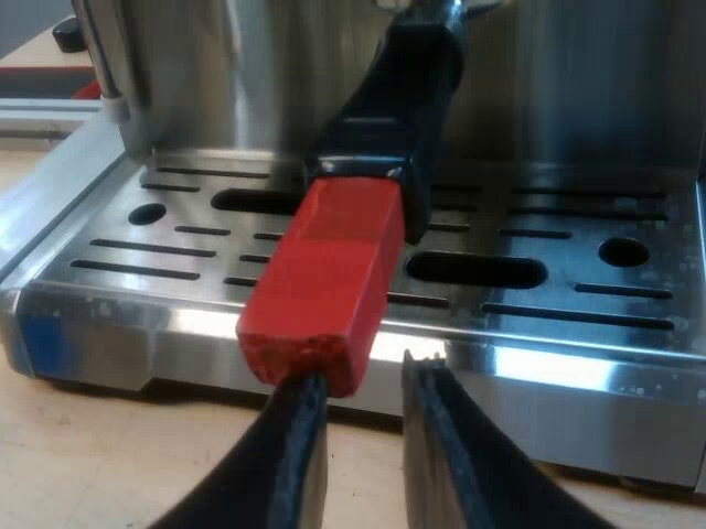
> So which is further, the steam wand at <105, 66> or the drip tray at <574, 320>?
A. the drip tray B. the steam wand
B
